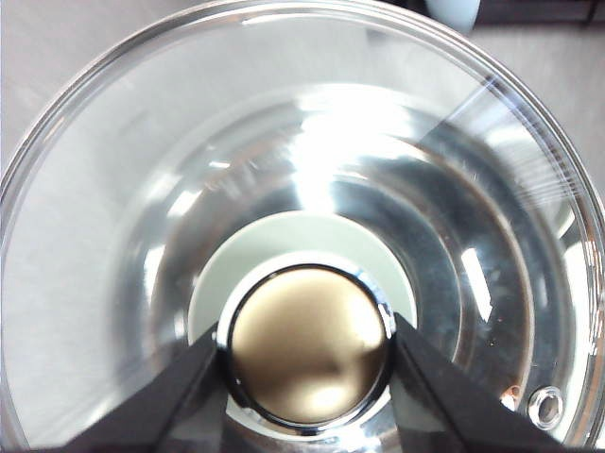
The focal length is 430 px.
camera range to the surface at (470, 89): 17.6 centimeters.
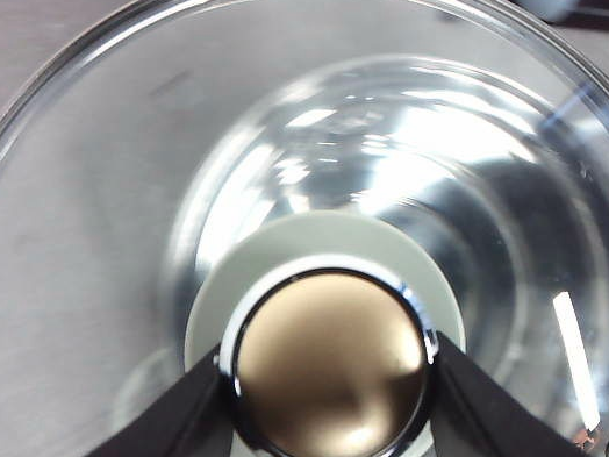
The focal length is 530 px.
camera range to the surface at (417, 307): 10.7 centimeters.
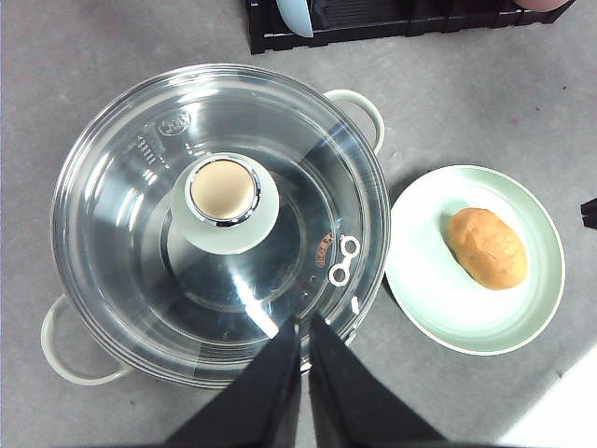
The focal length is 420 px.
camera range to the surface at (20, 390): 39.5 centimeters.
